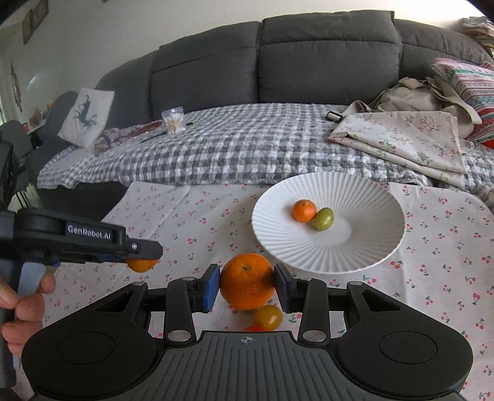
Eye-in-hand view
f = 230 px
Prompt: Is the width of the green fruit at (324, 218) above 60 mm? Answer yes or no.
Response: no

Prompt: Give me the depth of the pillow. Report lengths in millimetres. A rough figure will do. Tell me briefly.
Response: It's roughly 1025 mm from the lens.

